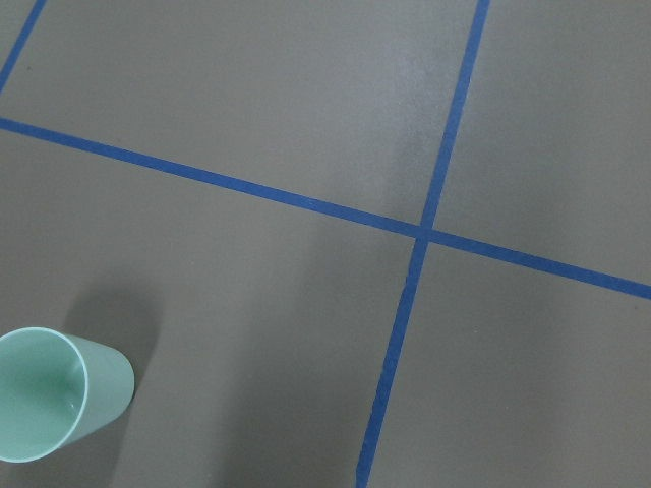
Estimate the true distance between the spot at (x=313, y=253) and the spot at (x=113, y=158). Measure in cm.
I'd say 19.3 cm.
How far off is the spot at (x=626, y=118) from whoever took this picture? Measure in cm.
It's 38.2 cm away.
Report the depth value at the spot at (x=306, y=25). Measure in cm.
About 42.0 cm from the camera.
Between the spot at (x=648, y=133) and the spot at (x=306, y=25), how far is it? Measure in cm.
Roughly 30.0 cm.
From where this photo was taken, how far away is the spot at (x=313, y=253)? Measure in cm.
Around 37.2 cm.
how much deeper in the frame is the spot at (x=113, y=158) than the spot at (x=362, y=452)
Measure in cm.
Depth difference is 6.5 cm.
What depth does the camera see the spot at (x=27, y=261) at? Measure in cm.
Somewhere near 38.5 cm.
